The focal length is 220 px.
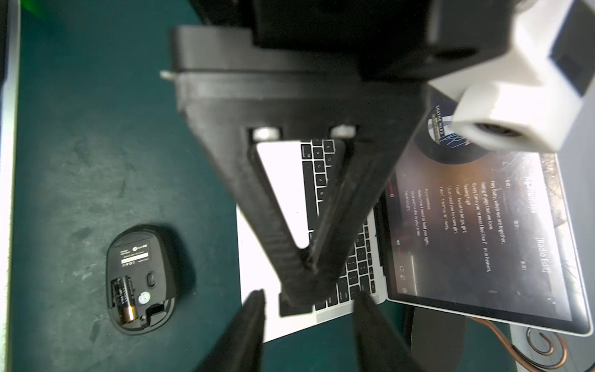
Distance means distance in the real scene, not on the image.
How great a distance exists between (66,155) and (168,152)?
0.312ft

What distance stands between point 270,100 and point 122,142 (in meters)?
0.283

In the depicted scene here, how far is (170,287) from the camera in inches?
9.15

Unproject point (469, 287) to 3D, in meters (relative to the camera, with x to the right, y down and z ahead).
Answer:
(0.208, 0.114, 0.260)

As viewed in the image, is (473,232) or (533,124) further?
(473,232)

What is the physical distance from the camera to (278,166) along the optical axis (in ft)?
1.034

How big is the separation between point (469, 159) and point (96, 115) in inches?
17.89

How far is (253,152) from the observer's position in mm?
62

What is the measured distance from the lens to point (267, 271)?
0.290m

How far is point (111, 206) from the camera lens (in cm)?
24.6

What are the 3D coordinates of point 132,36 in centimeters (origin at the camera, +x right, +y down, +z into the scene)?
(-20.7, -17.5, 27.3)

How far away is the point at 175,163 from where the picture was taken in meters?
0.272

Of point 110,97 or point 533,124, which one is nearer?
point 533,124

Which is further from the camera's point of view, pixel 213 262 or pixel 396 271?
pixel 396 271

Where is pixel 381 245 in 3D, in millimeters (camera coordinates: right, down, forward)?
(133, 87, 343)

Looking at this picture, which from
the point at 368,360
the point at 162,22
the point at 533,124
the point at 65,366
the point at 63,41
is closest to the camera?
the point at 533,124

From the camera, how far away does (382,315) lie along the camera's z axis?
0.258 feet

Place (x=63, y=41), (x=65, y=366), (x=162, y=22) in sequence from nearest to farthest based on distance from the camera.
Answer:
(x=65, y=366) < (x=63, y=41) < (x=162, y=22)

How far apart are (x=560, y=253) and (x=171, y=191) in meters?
0.430

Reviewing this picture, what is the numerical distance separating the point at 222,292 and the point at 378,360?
0.812 feet

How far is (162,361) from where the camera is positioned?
0.245 meters

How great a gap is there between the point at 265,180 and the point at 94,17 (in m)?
0.357

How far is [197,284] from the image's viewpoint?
26.5 centimetres
